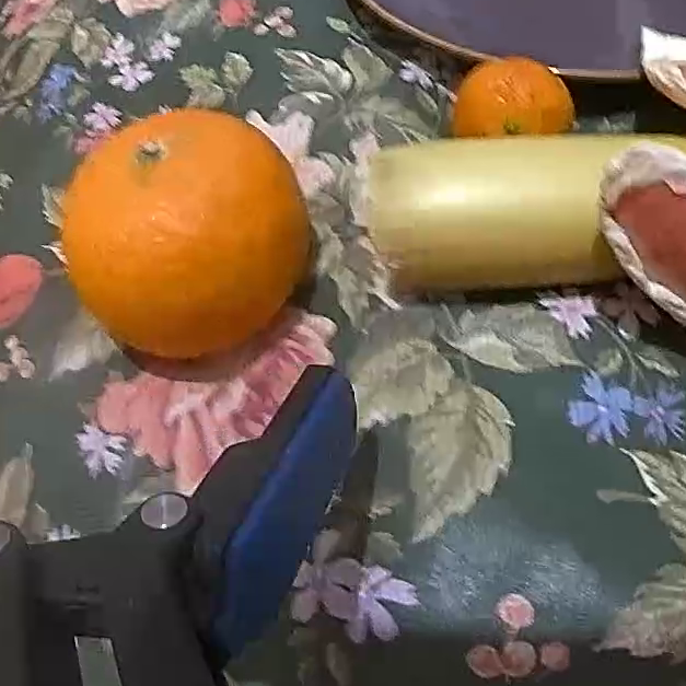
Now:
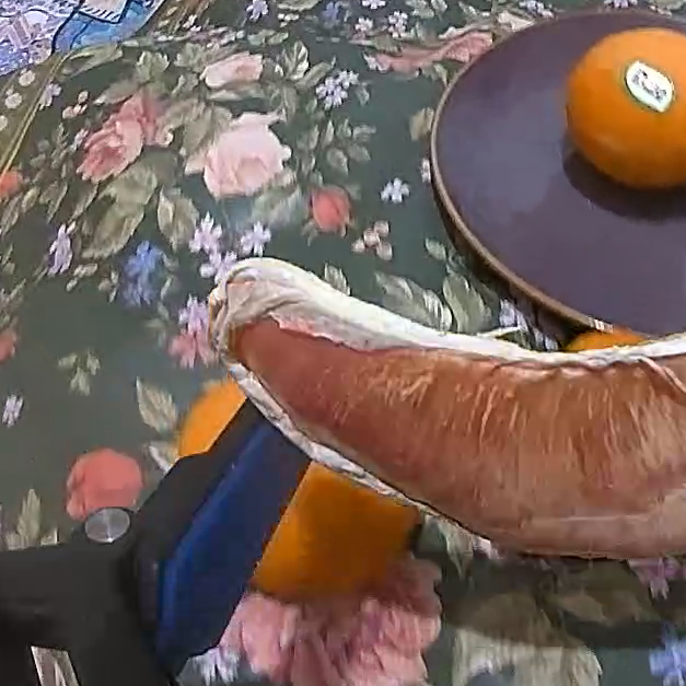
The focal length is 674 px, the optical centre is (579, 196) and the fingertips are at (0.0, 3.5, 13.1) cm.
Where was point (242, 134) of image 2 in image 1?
out of view
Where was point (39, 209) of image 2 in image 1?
out of view
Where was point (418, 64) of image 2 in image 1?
out of view
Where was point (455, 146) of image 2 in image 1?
out of view
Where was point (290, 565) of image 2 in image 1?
[156, 304]
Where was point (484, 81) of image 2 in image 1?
out of view
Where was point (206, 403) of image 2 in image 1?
[96, 173]
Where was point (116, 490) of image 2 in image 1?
[17, 291]
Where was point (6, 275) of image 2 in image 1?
out of view
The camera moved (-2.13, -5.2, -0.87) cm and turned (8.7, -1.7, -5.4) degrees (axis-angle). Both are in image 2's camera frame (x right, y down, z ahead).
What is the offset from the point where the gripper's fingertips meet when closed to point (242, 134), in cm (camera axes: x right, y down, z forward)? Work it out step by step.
Match in image 1: out of view, so can't triangulate
Estimated depth ~ 25.6 cm
Right of the camera ~ -14.1 cm
Down from the camera ~ -2.6 cm
Offset = (right, down, depth) - fingertips = (-14.1, -2.6, 25.6) - (0.0, 3.5, 13.1) = (-14.1, -6.1, 12.5) cm
Is that point where the fingertips would close? no
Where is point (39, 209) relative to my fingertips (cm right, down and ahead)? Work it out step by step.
Match in image 1: out of view, so can't triangulate
Estimated depth ~ 23.5 cm
Right of the camera ~ -24.7 cm
Down from the camera ~ 0.6 cm
Offset = (right, down, depth) - fingertips = (-24.7, 0.6, 23.5) - (0.0, 3.5, 13.1) = (-24.7, -2.9, 10.4) cm
Is that point where the fingertips would close? no
